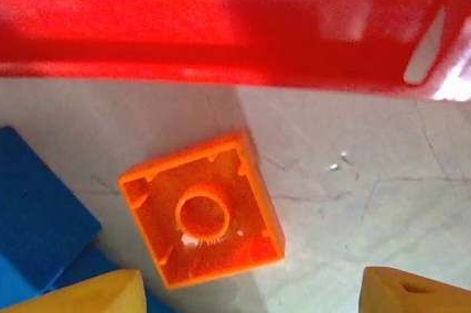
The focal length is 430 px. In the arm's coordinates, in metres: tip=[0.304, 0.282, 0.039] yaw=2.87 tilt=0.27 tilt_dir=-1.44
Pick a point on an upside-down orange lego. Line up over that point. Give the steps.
Upside-down orange lego: at (202, 224)
Spot straight below the gripper: (255, 266)
Offset right in the picture ≈ -0.014 m
Offset up in the picture ≈ 0.009 m
Picture right, in the arm's axes = (cos(yaw), sin(yaw)) = (cos(2.87), sin(2.87)) = (-0.963, 0.268)
Picture up, in the arm's axes = (-sin(yaw), cos(yaw)) = (-0.268, -0.963)
Move = offset right × picture right + offset up × picture up = -0.014 × (-0.963, 0.268) + 0.009 × (-0.268, -0.963) = (0.011, -0.012) m
Goal = tip + move = (0.304, 0.282) + (0.011, -0.012) = (0.315, 0.270) m
Length of the move = √(0.011² + (-0.012)²) = 0.016 m
Already lined up (within 0.02 m)? 0.016 < 0.02, so yes
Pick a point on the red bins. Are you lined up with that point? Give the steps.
Red bins: at (227, 19)
Spot straight below the gripper: (255, 266)
Offset right in the picture ≈ -0.001 m
Offset up in the picture ≈ 0.056 m
Picture right, in the arm's axes = (cos(yaw), sin(yaw)) = (cos(2.87), sin(2.87)) = (-0.963, 0.268)
Picture up, in the arm's axes = (-sin(yaw), cos(yaw)) = (-0.268, -0.963)
Move = offset right × picture right + offset up × picture up = -0.001 × (-0.963, 0.268) + 0.056 × (-0.268, -0.963) = (-0.014, -0.054) m
Goal = tip + move = (0.304, 0.282) + (-0.014, -0.054) = (0.290, 0.228) m
Length of the move = √((-0.014)² + (-0.054)²) = 0.056 m
Lined up (within 0.02 m)? 0.056 ≥ 0.02, so no
